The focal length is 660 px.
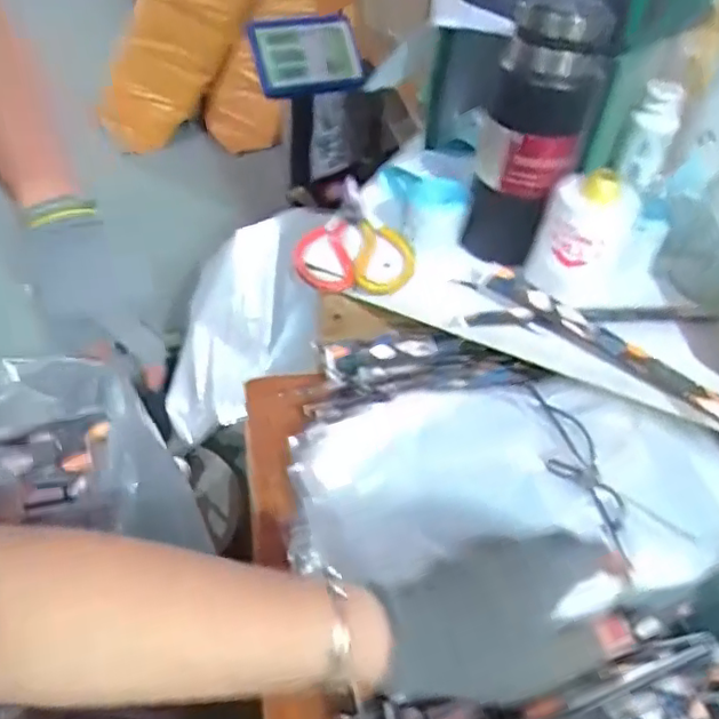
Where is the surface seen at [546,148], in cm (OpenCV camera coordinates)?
(15.1, -17.1, 53.9)

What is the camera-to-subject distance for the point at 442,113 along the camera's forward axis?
2.280 feet

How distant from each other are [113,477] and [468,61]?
1.614ft

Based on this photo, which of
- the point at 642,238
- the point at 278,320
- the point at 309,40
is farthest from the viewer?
the point at 309,40

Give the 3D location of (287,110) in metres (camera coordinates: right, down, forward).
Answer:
(-0.215, -0.744, 1.987)

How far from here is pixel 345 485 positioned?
0.51 m

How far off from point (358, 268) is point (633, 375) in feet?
0.78

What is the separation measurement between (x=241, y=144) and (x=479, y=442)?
1.73 m

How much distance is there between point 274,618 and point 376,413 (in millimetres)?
237

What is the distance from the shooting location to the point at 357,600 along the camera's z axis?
0.31 m

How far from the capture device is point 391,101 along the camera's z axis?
1.68 meters

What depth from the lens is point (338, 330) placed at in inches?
24.99

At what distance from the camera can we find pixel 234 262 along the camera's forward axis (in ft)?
3.51

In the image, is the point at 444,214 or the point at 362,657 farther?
the point at 444,214

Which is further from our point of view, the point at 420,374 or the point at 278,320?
the point at 278,320

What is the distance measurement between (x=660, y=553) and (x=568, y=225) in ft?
0.83

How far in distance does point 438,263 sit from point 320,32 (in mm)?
985

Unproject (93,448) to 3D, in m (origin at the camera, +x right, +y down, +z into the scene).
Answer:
(-0.197, 0.066, 0.487)

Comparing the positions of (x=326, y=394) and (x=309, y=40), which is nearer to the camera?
(x=326, y=394)

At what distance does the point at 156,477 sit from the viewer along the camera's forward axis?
1.757ft

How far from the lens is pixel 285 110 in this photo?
78.18 inches

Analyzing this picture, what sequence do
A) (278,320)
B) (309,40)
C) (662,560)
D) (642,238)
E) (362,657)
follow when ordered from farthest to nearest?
(309,40)
(278,320)
(642,238)
(662,560)
(362,657)

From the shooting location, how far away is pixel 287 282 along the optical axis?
0.95m
